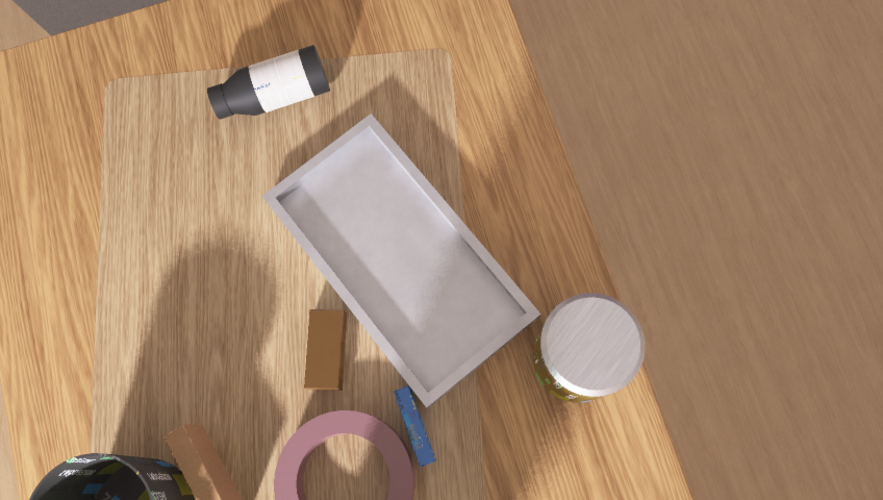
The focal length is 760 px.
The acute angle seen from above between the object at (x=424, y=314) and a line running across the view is 51 degrees.
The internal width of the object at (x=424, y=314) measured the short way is 0.105 metres.
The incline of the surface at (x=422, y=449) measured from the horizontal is 0 degrees.
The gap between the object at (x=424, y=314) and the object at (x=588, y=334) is 0.009 metres.
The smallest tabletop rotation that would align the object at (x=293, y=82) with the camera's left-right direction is 18 degrees.
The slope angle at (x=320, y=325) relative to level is 0 degrees.
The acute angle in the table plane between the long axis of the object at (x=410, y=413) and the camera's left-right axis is 70 degrees.
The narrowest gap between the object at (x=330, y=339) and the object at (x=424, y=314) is 0.005 metres.
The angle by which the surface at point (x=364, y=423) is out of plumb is 90 degrees.
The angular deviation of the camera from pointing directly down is 14 degrees.
